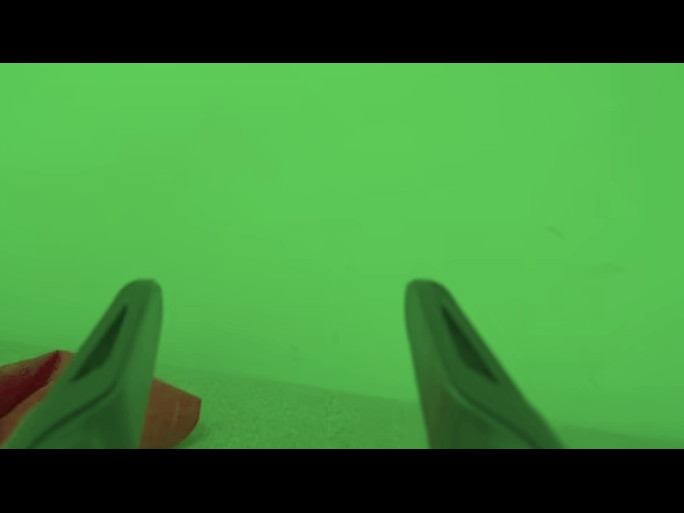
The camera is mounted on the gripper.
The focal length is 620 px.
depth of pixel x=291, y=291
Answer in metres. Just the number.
0.596
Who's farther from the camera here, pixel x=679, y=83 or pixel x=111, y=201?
pixel x=111, y=201
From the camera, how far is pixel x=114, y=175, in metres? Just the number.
0.580
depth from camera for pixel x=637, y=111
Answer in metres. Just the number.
0.514
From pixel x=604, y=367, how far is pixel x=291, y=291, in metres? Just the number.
0.295
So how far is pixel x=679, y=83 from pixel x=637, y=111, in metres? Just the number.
0.035
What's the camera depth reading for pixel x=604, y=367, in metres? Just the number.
0.582
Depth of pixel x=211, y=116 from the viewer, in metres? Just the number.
0.552
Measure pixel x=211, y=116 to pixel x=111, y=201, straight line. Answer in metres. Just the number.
0.135
